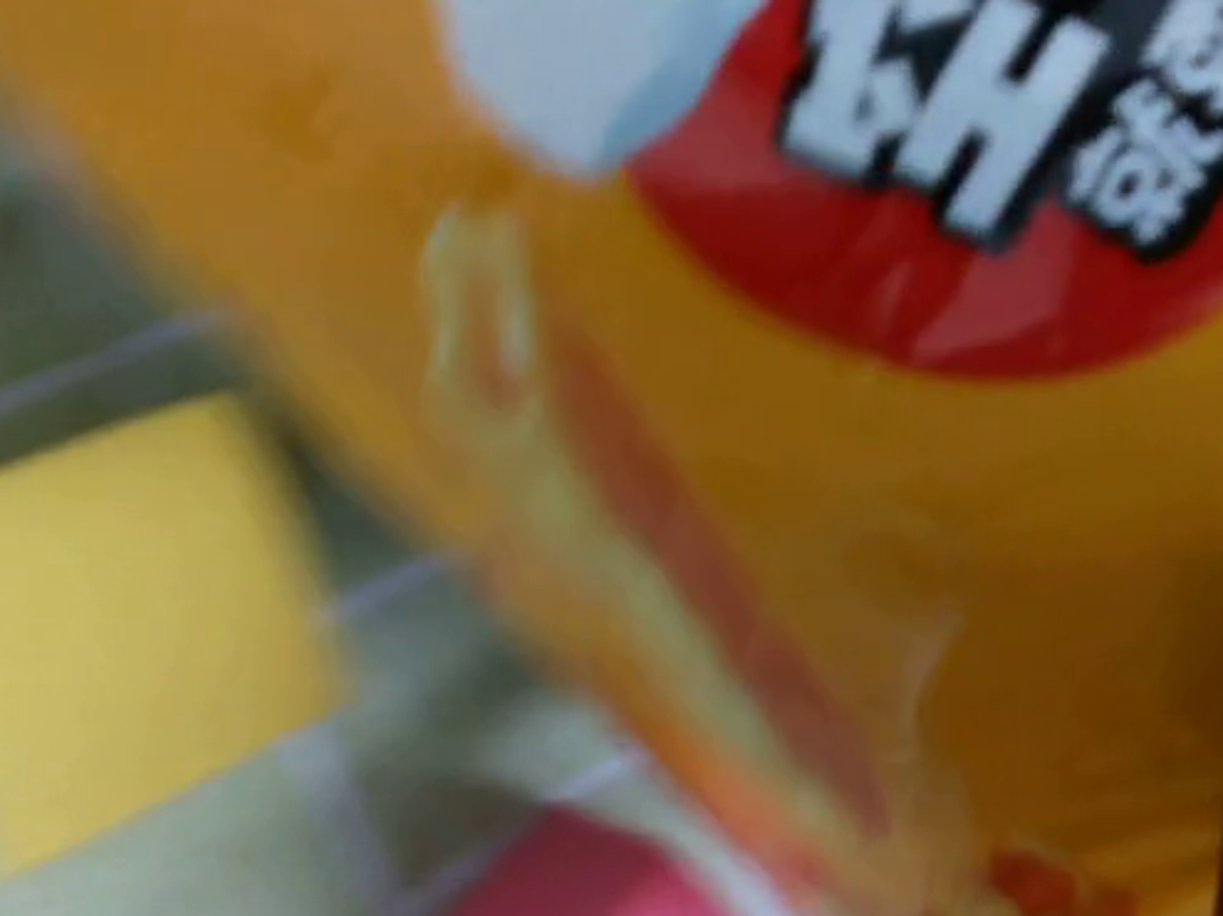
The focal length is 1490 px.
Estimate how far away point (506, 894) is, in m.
0.217
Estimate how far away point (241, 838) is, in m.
0.202
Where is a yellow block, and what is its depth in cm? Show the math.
Location: (154, 639)
Endpoints: (57, 448), (181, 790)
Size in pixels = √((181 − 57)² + (790 − 448)²) = 364 px
Real size ≈ 3.9 cm
Distance = focal length × real size / size in pixels = 1490 × 3.9 / 364 = 16.0 cm
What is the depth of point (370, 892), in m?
0.212
